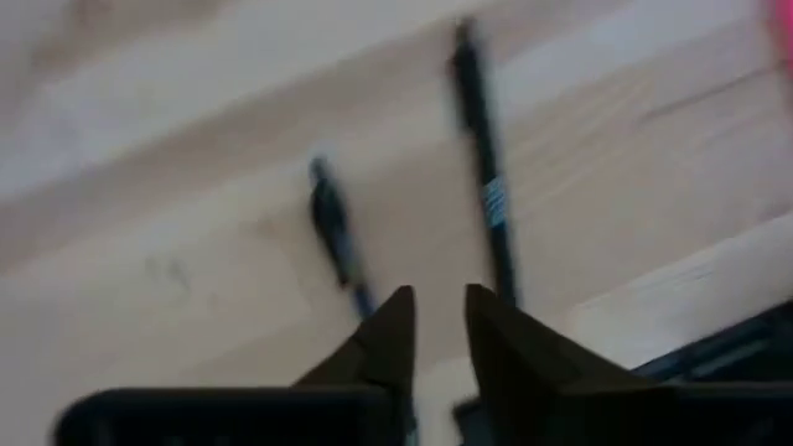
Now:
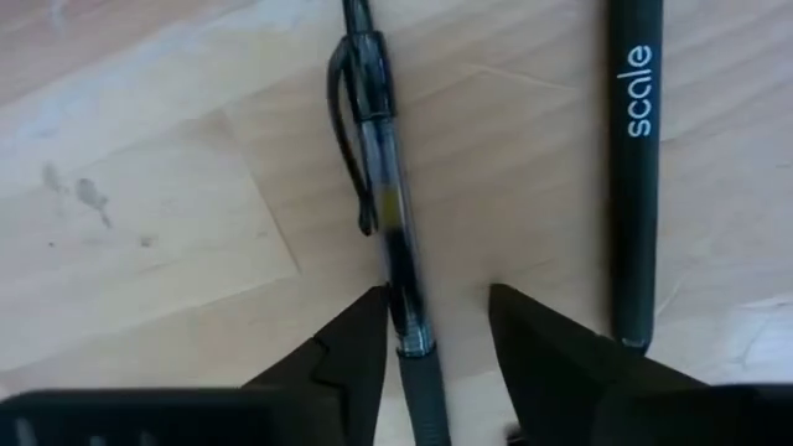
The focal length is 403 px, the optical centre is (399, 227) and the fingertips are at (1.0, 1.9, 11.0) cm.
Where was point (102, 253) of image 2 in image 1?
[185, 307]
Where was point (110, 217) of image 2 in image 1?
[190, 284]
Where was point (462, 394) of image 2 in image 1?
[421, 385]
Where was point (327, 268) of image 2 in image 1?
[327, 309]
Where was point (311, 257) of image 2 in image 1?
[318, 303]
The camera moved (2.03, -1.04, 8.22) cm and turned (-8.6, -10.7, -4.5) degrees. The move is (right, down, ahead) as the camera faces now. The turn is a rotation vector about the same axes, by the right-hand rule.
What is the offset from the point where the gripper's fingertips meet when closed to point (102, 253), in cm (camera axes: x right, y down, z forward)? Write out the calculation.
In image 1: (185, 307)
Lens distortion: small
Without the rotation = (185, 307) rotated by (8.6, 10.7, 4.5) degrees = (273, 229)
Parallax in x = 273 - 102 = 171 px
Pixels from centre = 273 - 399 = -126 px
Depth = (focal length · move right - pixels from centre · move ahead) / parallax = (403 · 2.03 - (-126) · 8.22) / 171 = (818.09 - (-1035.72)) / 171 = 1853.81 / 171 = 10.8 cm
Right of the camera ≈ -8.1 cm
Down from the camera ≈ 0.7 cm
From the fingertips = (right, down, depth) - fingertips = (-8.1, 0.7, 10.8) - (1.0, 1.9, 11.0) = (-9.1, -1.2, -0.2) cm
Between the fingers? no
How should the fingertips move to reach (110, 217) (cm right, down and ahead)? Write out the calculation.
In image 1: (190, 284)
Lens distortion: small
Without the rotation = (190, 284) rotated by (8.6, 10.7, 4.5) degrees = (278, 209)
Parallax in x = 278 - 110 = 168 px
Pixels from centre = 278 - 399 = -121 px
Depth = (focal length · move right - pixels from centre · move ahead) / parallax = (403 · 2.03 - (-121) · 8.22) / 168 = (818.09 - (-994.62)) / 168 = 1812.71 / 168 = 10.8 cm
Right of the camera = (x - centre x) · depth / focal length = (110 - 399) · 10.8 / 403 = -7.7 cm
Down from the camera = (y - centre y) · depth / focal length = (217 - 227) · 10.8 / 403 = -0.3 cm
From the fingertips = (right, down, depth) - fingertips = (-7.7, -0.3, 10.8) - (1.0, 1.9, 11.0) = (-8.7, -2.2, -0.2) cm
Between the fingers? no
